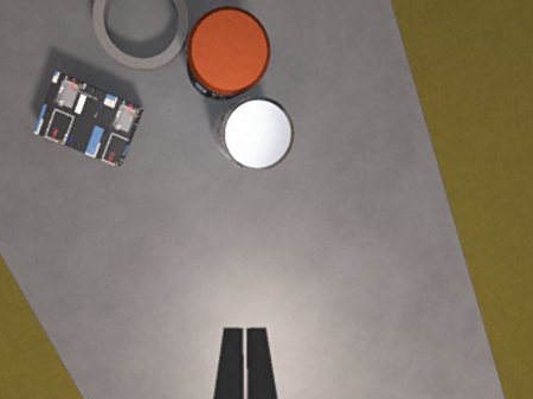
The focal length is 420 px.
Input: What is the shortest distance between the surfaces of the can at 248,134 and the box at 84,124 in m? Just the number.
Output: 0.080
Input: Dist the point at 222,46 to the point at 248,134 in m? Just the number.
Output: 0.078
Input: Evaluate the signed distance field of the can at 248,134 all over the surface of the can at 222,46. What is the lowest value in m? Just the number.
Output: 0.006
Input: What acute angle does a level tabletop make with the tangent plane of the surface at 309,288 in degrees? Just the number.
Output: 0
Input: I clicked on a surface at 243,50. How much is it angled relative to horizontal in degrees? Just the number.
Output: 0
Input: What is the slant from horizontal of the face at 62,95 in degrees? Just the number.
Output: 0
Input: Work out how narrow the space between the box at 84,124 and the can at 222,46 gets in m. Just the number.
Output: 0.060
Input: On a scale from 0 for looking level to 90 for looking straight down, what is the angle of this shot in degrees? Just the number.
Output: 75
